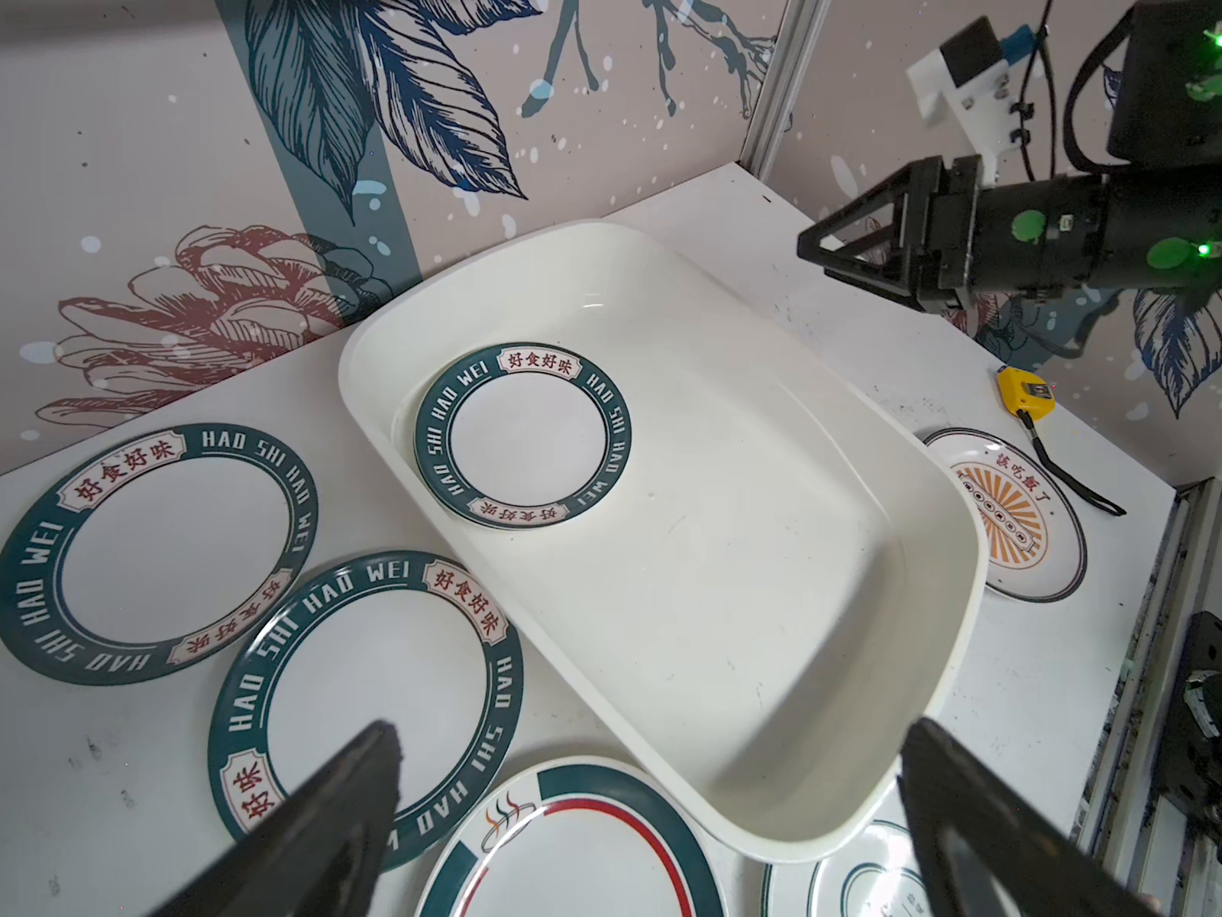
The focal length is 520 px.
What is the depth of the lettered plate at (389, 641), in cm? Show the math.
Real size ≈ 18.0 cm
Opposite edges: (229, 672), (512, 736)
Size in the image = √((512 − 229)² + (736 − 672)²) = 290 px
Distance from the camera = focal length × real size ÷ size in the image = 520 × 18.0 ÷ 290 = 32.3 cm
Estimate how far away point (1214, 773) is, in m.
0.41
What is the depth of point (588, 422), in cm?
47.0
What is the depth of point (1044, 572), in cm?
49.8
